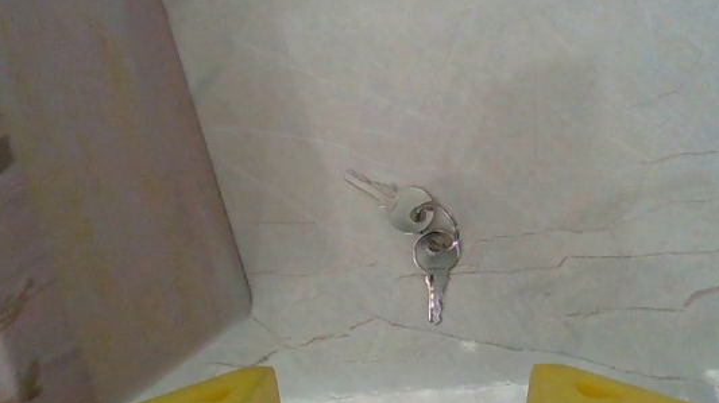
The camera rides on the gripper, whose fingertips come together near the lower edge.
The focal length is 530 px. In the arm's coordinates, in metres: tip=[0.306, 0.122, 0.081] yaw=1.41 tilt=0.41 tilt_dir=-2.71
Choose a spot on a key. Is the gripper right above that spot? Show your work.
Key: pixel (406, 209)
Where the gripper would land: (456, 280)
Gap right in the picture ≈ -0.015 m
Gap up in the picture ≈ 0.022 m
Picture right, in the arm's axes = (cos(yaw), sin(yaw)) = (cos(1.41), sin(1.41)) = (0.160, 0.987)
Picture up, in the arm's axes = (-sin(yaw), cos(yaw)) = (-0.987, 0.160)
Move = gap right × picture right + gap up × picture up = -0.015 × (0.160, 0.987) + 0.022 × (-0.987, 0.160) = (-0.024, -0.011) m
Target = tip + move = (0.306, 0.122) + (-0.024, -0.011) = (0.282, 0.111) m
Distance to move = √((-0.024)² + (-0.011)²) = 0.026 m
Lined up (within 0.02 m)? 0.026 ≥ 0.02, so no
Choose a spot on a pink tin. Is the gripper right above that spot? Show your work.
Pink tin: pixel (91, 178)
Where the gripper would land: (456, 280)
Gap right in the picture ≈ -0.081 m
Gap up in the picture ≈ 0.036 m
Picture right, in the arm's axes = (cos(yaw), sin(yaw)) = (cos(1.41), sin(1.41)) = (0.160, 0.987)
Picture up, in the arm's axes = (-sin(yaw), cos(yaw)) = (-0.987, 0.160)
Move = gap right × picture right + gap up × picture up = -0.081 × (0.160, 0.987) + 0.036 × (-0.987, 0.160) = (-0.048, -0.074) m
Target = tip + move = (0.306, 0.122) + (-0.048, -0.074) = (0.258, 0.048) m
Distance to move = √((-0.048)² + (-0.074)²) = 0.088 m
Lined up (within 0.02 m)? 0.088 ≥ 0.02, so no
